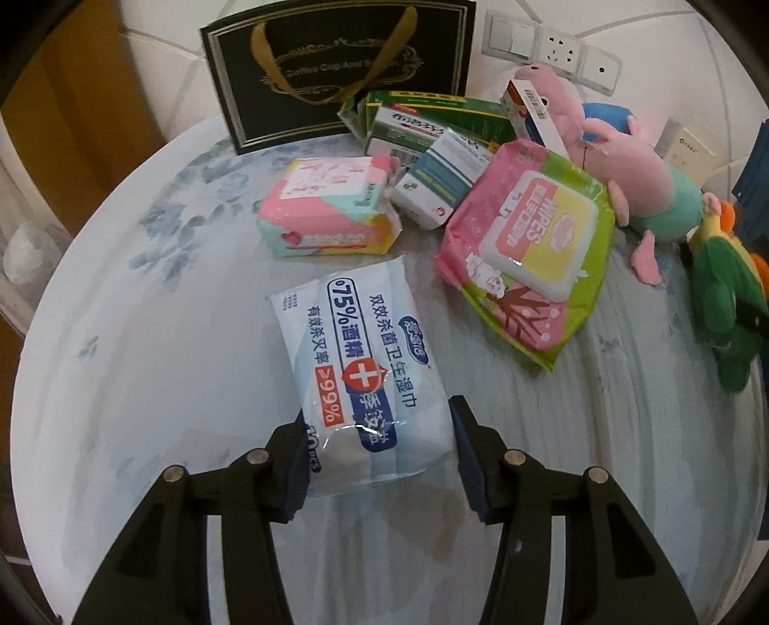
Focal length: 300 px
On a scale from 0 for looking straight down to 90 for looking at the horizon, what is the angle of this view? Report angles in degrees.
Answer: 30
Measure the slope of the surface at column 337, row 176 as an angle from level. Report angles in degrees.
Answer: 4
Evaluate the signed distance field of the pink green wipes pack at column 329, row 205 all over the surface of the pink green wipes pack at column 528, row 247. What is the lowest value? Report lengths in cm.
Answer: 2.7
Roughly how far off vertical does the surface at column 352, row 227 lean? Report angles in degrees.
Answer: 10
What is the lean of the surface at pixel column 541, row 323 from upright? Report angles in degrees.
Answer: 71
